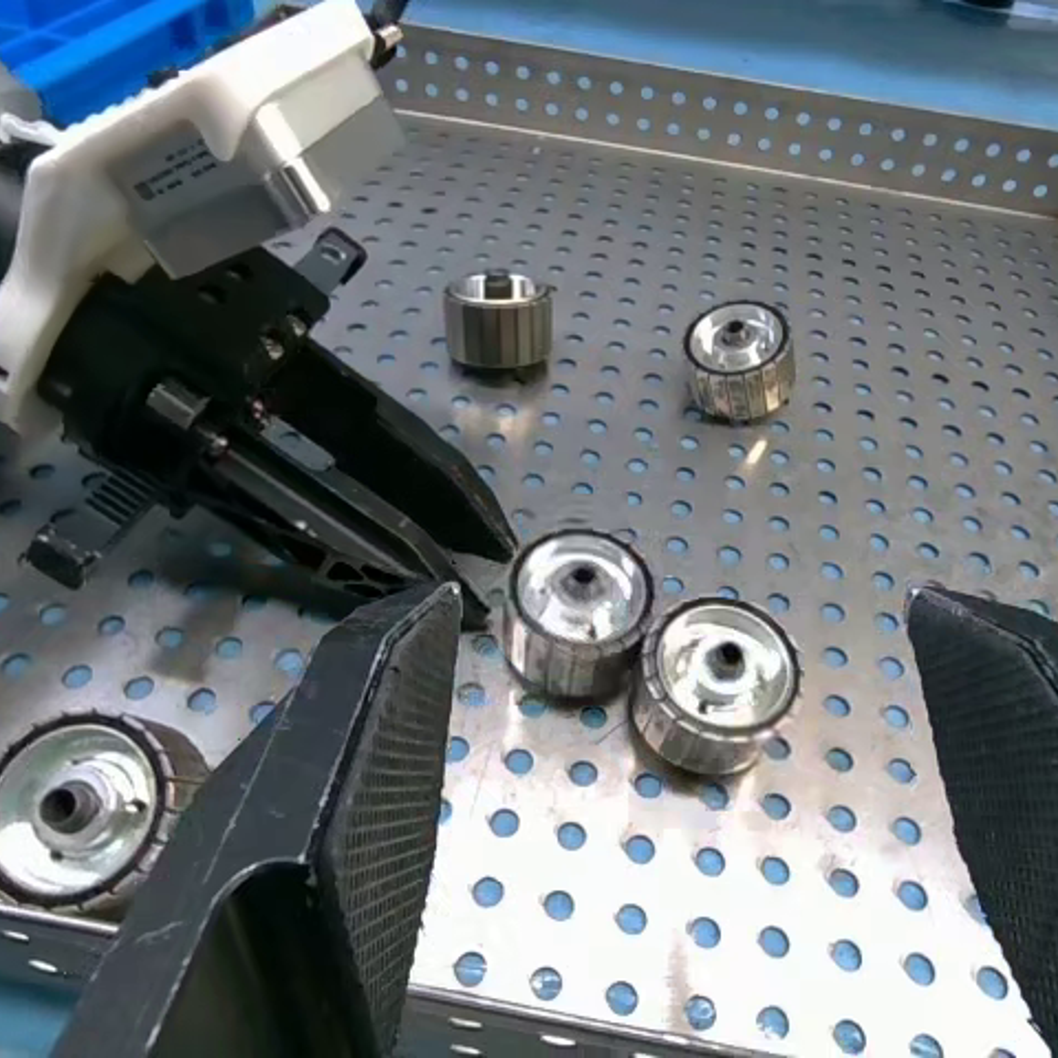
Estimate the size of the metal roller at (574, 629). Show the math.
Real size ≈ 4.1 cm
Edges: (565, 694), (590, 533)
Size in the image = √((590 - 565)² + (694 - 533)²) = 163 px
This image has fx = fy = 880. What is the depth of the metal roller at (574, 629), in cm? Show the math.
Distance = focal length × real size / size in the image = 880 × 4.1 / 163 = 22.1 cm
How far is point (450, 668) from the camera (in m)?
0.102
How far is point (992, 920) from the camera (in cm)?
8.2
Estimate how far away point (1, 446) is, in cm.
25.3
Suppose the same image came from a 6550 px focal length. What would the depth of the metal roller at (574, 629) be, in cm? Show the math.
Distance = focal length × real size / size in the image = 6550 × 4.1 / 163 = 164.8 cm
